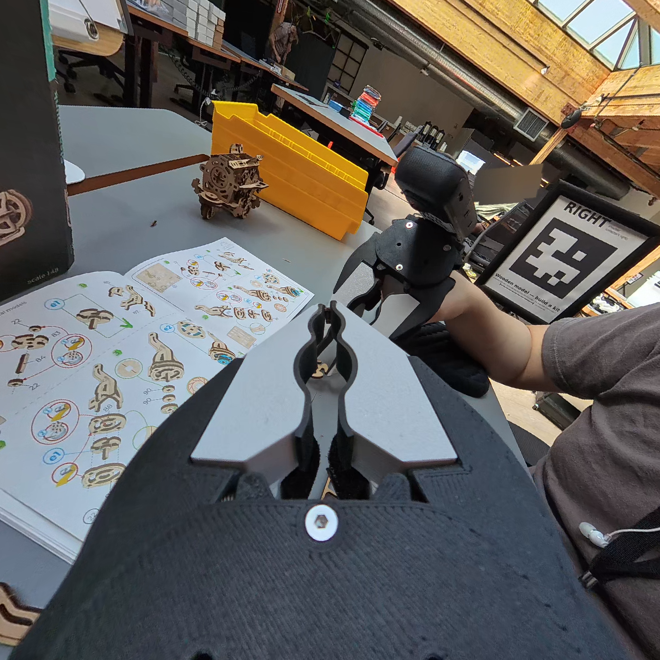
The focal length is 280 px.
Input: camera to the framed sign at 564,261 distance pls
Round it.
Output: That's 0.70 metres.
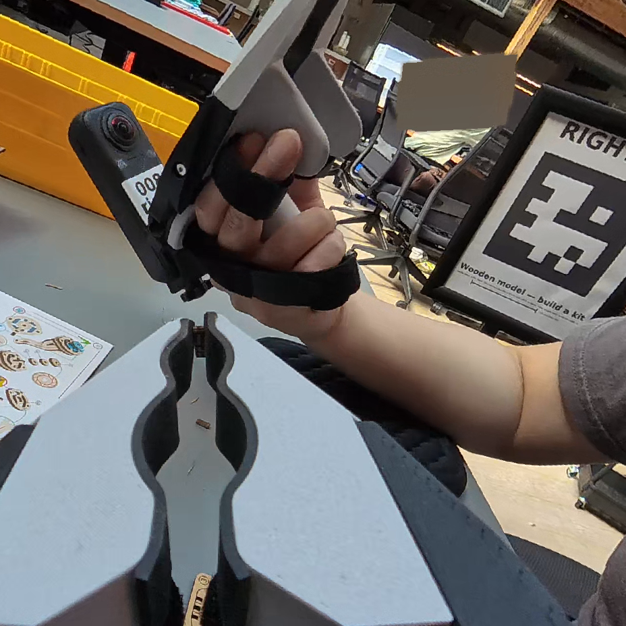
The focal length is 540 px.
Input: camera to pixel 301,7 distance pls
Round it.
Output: That's 0.24 metres.
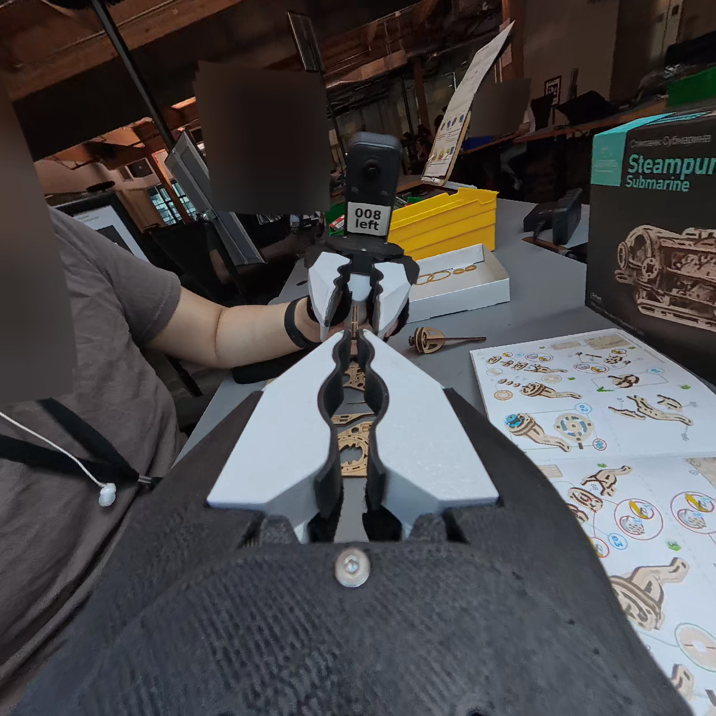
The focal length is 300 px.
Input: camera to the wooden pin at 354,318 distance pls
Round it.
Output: That's 0.18 metres.
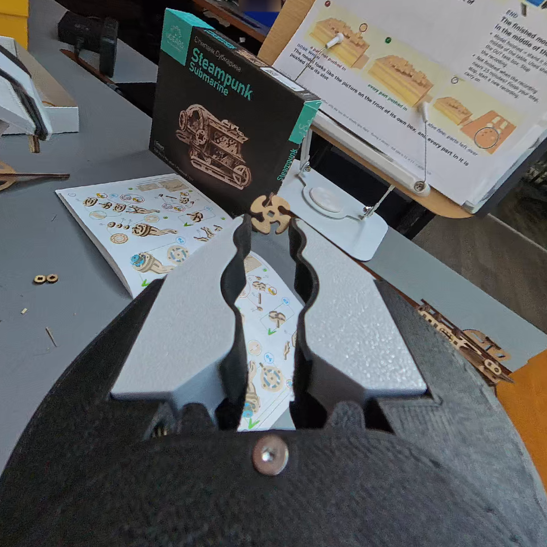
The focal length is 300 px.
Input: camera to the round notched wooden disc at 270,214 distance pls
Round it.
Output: That's 0.15 metres.
